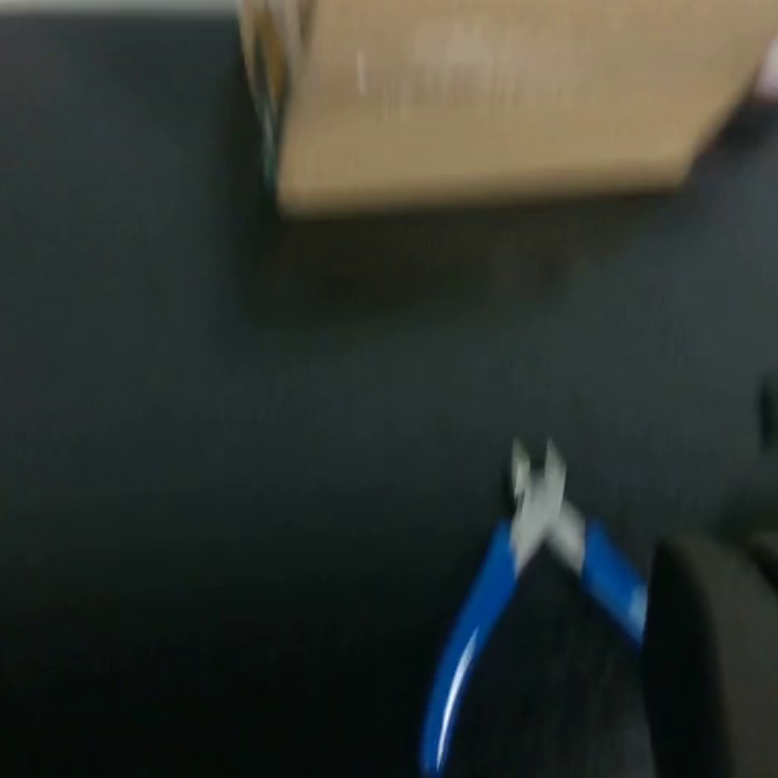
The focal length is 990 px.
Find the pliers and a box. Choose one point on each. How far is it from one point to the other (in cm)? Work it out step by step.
Pliers: at (546, 518), depth ≈ 38.2 cm
Box: at (403, 94), depth ≈ 37.7 cm
Offset in the image plane ≈ 17.0 cm
Depth offset = 38.2 - 37.7 = 0.5 cm
Total distance = √(offset in the image plane² + depth offset²) = √(17.0² + 0.5²) = 17.0 cm
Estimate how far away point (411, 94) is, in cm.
37.7
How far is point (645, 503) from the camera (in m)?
0.396
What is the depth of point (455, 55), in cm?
36.4
